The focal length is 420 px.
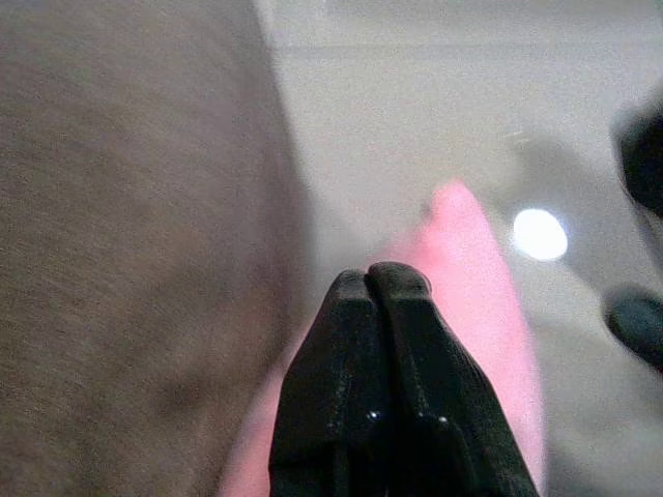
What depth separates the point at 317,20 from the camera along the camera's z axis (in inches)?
26.25

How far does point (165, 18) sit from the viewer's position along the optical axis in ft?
0.491

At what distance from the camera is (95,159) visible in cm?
12.1

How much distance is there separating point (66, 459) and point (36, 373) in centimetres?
2.2

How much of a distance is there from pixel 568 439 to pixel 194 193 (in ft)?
1.560

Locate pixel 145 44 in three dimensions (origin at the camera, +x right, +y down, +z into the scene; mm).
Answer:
(-63, -70, 141)

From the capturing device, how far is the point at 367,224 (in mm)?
541

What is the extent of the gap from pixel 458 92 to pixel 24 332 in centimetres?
60.4

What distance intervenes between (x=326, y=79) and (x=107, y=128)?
0.549 meters

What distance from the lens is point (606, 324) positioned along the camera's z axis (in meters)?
0.473

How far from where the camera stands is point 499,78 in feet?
1.950

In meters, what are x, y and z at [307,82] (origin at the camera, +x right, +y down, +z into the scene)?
(-0.038, -0.253, 0.626)

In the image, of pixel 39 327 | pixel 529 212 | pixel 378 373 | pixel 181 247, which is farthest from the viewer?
pixel 529 212

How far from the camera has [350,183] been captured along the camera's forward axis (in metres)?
0.562

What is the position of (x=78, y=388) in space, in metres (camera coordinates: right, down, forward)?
(-0.064, 0.034, 0.106)

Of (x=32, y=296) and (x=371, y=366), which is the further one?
(x=32, y=296)

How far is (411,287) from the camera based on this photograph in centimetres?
8.1

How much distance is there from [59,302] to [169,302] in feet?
0.090

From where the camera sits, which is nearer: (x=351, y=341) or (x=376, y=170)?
(x=351, y=341)

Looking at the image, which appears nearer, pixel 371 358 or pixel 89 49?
pixel 371 358

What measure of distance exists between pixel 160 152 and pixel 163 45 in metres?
0.043

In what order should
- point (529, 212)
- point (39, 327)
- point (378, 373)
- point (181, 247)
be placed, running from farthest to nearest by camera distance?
point (529, 212) > point (181, 247) > point (39, 327) > point (378, 373)

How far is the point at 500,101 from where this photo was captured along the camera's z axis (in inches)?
22.89
